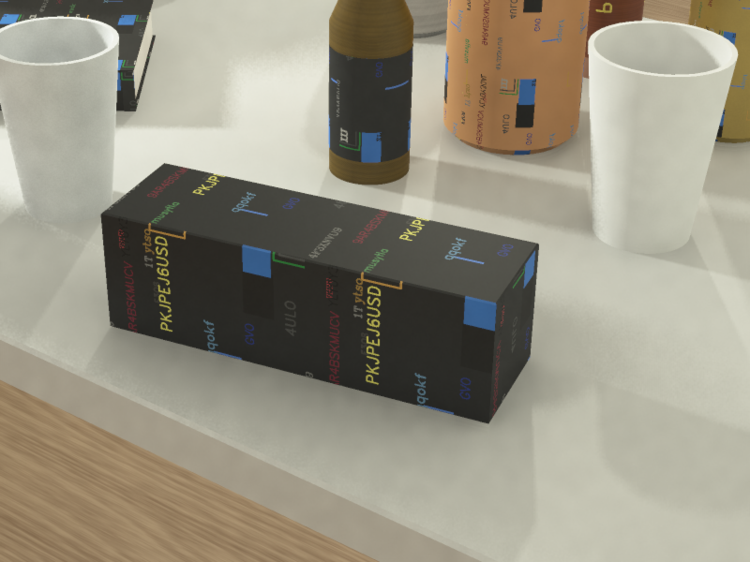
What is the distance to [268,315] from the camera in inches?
28.81

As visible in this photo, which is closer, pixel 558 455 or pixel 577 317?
pixel 558 455

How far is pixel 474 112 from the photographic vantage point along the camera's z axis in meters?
0.94

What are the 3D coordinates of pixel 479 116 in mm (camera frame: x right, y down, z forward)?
(64, -101, 943)

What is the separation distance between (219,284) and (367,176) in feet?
0.66

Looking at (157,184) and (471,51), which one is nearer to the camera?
(157,184)

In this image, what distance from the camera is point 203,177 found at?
778 mm

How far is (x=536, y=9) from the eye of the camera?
90.1cm

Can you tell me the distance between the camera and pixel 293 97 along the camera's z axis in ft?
3.36

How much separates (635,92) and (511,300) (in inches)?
6.32

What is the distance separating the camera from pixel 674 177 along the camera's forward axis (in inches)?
32.36

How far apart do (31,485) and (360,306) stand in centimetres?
140.3

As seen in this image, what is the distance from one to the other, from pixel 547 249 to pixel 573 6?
158 mm

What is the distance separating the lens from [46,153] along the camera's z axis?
33.16 inches

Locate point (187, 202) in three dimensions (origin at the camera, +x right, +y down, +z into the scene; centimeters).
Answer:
(-9.2, -3.8, 75.4)

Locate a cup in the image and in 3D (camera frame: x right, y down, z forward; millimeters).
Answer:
(61, 113), at (-169, -90, 828)

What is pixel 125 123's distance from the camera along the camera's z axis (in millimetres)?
986
